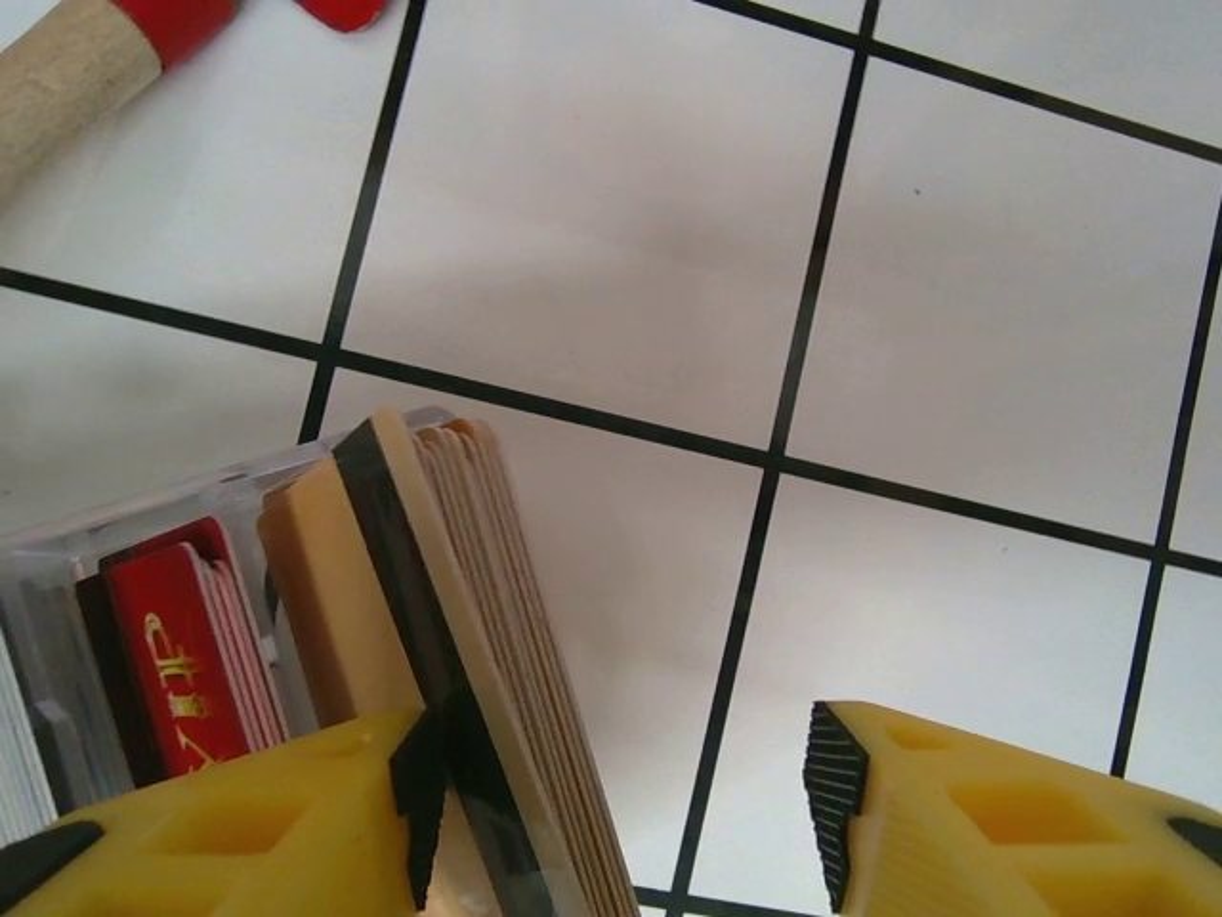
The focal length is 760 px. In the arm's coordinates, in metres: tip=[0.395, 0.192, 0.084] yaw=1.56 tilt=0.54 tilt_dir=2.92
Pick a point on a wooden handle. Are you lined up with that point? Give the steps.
Wooden handle: pixel (83, 62)
Where the gripper would land: (582, 647)
Gap right in the picture ≈ -0.091 m
Gap up in the picture ≈ 0.112 m
Picture right, in the arm's axes = (cos(yaw), sin(yaw)) = (cos(1.56), sin(1.56)) = (0.011, 1.000)
Picture up, in the arm's axes = (-sin(yaw), cos(yaw)) = (-1.000, 0.011)
Move = gap right · picture right + gap up · picture up = -0.091 · (0.011, 1.000) + 0.112 · (-1.000, 0.011) = (-0.113, -0.090) m
Goal = tip + move = (0.395, 0.192) + (-0.113, -0.090) = (0.282, 0.102) m
Length of the move = √((-0.113)² + (-0.090)²) = 0.144 m
Lined up (within 0.02 m)? 0.144 ≥ 0.02, so no
